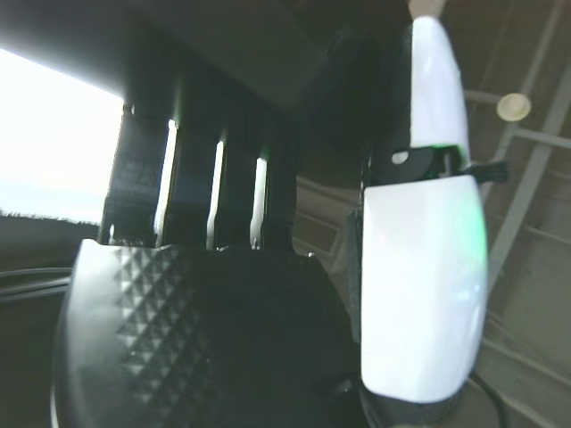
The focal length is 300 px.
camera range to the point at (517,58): 1.87 meters
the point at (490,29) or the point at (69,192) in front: the point at (69,192)
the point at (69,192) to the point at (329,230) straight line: 2.06 meters
